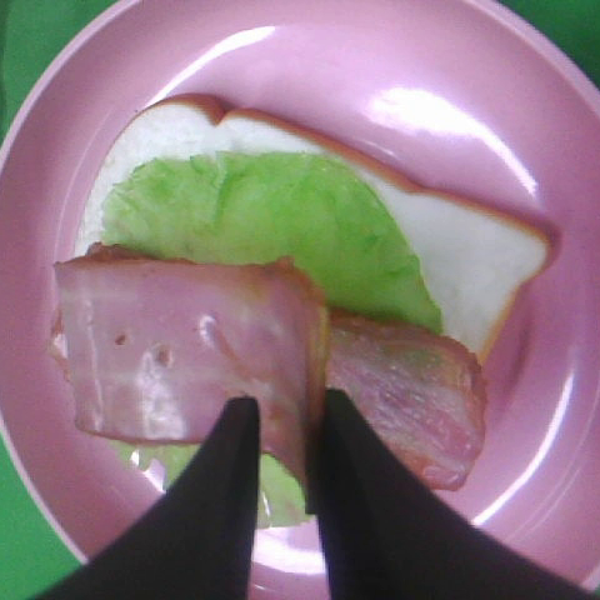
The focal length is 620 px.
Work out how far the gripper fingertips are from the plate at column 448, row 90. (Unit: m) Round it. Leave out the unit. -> 0.11
